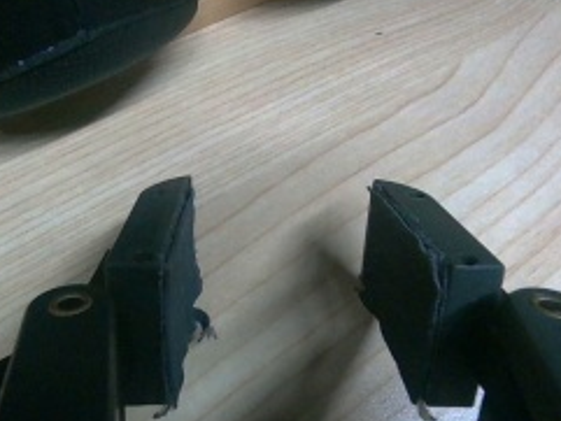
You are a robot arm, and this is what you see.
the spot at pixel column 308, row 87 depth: 14 centimetres.
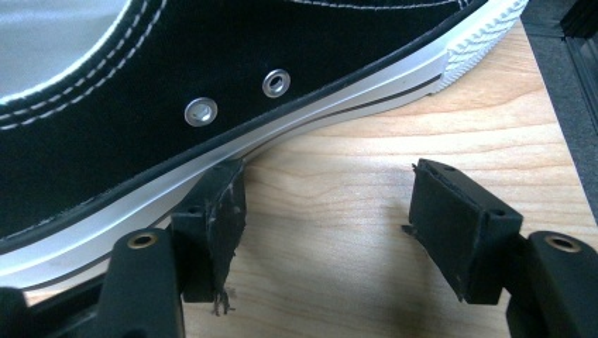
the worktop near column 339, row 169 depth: 12 centimetres.
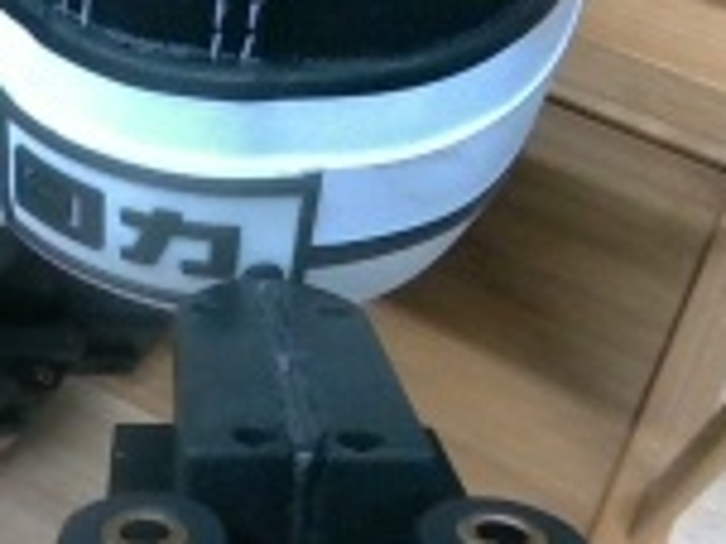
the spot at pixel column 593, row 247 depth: 40 centimetres.
